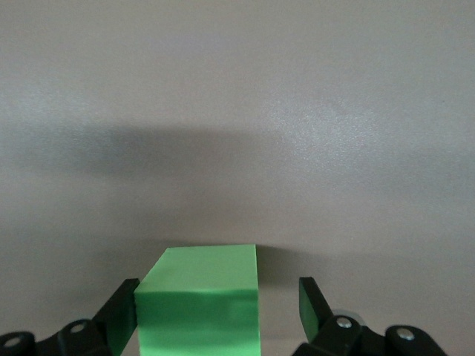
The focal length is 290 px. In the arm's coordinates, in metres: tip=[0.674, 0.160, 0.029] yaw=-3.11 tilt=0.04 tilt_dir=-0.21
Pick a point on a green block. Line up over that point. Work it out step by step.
Green block: at (200, 297)
Spot straight below the gripper: (220, 283)
Error right in the picture ~ -0.006 m
Error up in the picture ~ 0.008 m, after correcting for the viewing angle (in raw pixels, the point is below the landing spot)
Picture right, in the arm's axes = (cos(yaw), sin(yaw)) = (cos(-3.11), sin(-3.11)) = (-1.000, -0.032)
Picture up, in the arm's axes = (-sin(yaw), cos(yaw)) = (0.032, -1.000)
Move = error right * picture right + error up * picture up = -0.006 * (-1.000, -0.032) + 0.008 * (0.032, -1.000) = (0.006, -0.008) m
New position = tip + move = (0.674, 0.160) + (0.006, -0.008) = (0.680, 0.152) m
Length of the move = sqrt(0.006**2 + (-0.008)**2) = 0.010 m
Already lined up (within 0.02 m)? 0.010 < 0.02, so yes
